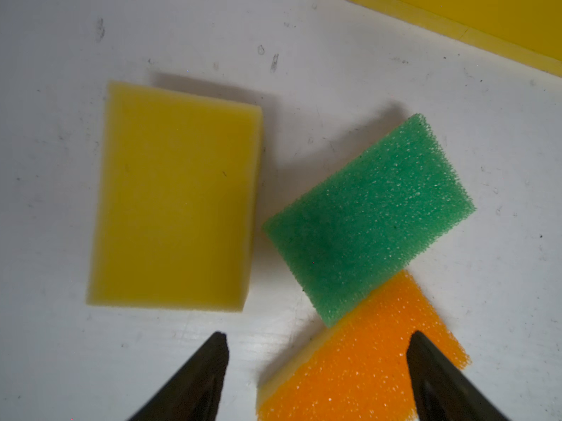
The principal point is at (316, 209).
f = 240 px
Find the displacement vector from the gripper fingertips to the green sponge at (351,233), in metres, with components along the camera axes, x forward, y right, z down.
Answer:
(0.043, 0.021, -0.037)
